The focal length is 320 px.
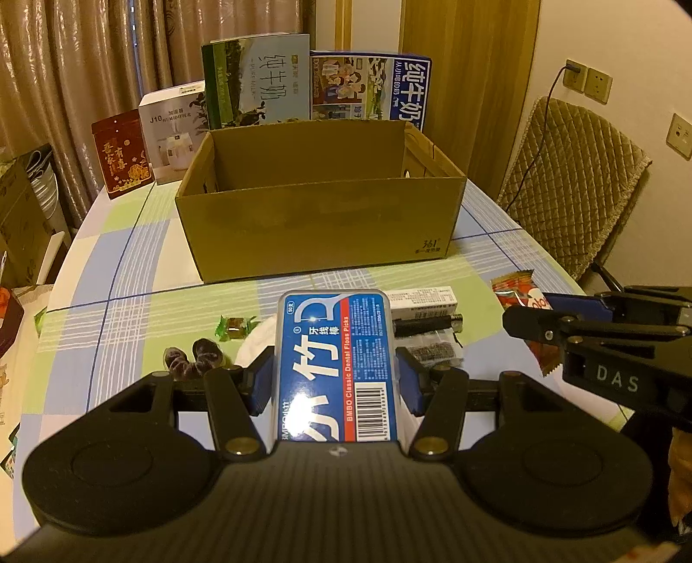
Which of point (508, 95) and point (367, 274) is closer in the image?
point (367, 274)

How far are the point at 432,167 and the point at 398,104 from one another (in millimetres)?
330

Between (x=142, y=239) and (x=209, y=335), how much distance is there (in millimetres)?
245

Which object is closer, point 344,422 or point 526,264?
point 344,422

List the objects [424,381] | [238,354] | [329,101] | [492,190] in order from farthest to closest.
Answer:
[492,190], [329,101], [238,354], [424,381]

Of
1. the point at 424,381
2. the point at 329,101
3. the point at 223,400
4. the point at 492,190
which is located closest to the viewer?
the point at 223,400

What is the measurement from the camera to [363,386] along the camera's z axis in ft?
0.40

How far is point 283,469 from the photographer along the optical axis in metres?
0.05

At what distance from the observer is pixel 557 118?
0.70m

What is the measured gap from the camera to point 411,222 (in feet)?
1.25

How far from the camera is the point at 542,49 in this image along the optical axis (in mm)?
677

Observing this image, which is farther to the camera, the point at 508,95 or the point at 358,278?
the point at 508,95

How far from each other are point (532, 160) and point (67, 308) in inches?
46.36

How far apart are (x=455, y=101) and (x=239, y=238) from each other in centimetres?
77.0

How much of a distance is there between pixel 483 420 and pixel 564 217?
783 millimetres

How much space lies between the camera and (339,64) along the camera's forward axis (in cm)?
56.8

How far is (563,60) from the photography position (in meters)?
0.63

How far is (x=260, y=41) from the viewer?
1.501ft

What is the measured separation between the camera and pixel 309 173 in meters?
0.54

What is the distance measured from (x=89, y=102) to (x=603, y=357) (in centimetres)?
175.7

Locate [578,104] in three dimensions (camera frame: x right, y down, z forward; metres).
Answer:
(0.706, -0.500, 0.649)

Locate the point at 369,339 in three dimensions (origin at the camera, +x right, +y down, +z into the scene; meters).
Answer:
(0.014, 0.028, 0.137)

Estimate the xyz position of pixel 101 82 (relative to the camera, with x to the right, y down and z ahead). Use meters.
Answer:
(-1.081, -0.880, 0.979)
